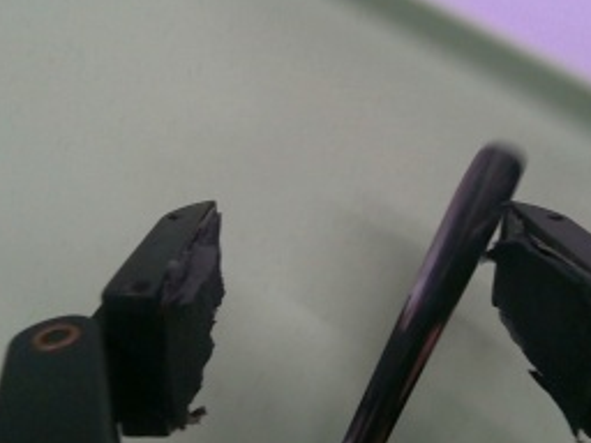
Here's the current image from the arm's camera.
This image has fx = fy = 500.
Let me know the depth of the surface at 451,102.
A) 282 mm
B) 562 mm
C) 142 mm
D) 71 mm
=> C
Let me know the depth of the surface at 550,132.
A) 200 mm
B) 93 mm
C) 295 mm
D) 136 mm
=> D
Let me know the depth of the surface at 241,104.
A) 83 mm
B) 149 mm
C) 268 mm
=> B
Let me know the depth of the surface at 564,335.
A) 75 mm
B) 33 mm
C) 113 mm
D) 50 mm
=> A
